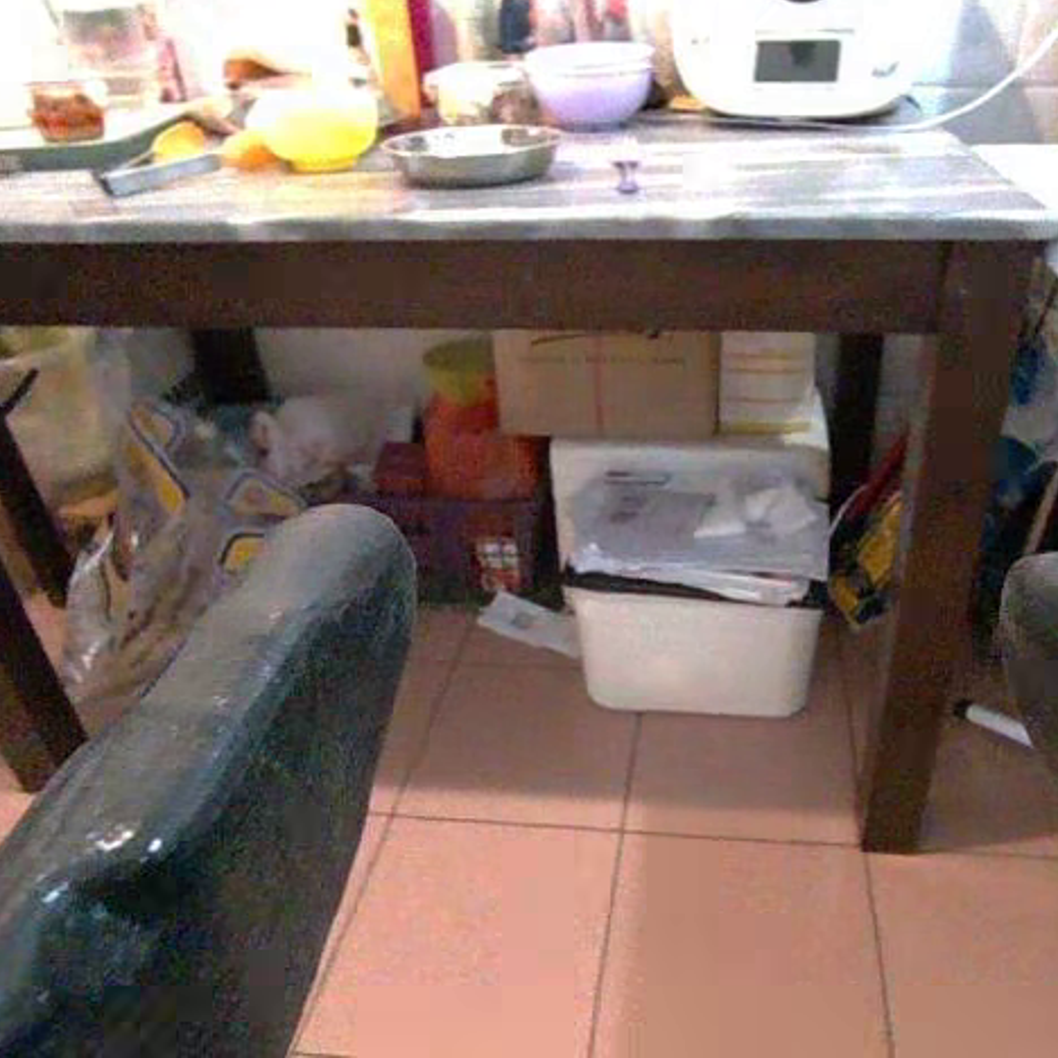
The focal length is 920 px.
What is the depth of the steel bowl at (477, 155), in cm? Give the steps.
Physical size: about 13.5 cm
Opposite edges: (389, 155), (554, 155)
Apparent size = 554 - 389 = 165 px
Depth = focal length * physical size / apparent size = 920 * 13.5 / 165 = 75.3 cm
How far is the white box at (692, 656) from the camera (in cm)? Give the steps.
Physical size: about 28.2 cm
Opposite edges: (581, 647), (811, 666)
Apparent size = sqrt((811 - 581)^2 + (666 - 647)^2) = 231 px
Depth = focal length * physical size / apparent size = 920 * 28.2 / 231 = 112.3 cm
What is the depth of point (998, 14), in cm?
117.0
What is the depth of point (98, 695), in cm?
124.8
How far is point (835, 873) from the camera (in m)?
0.984
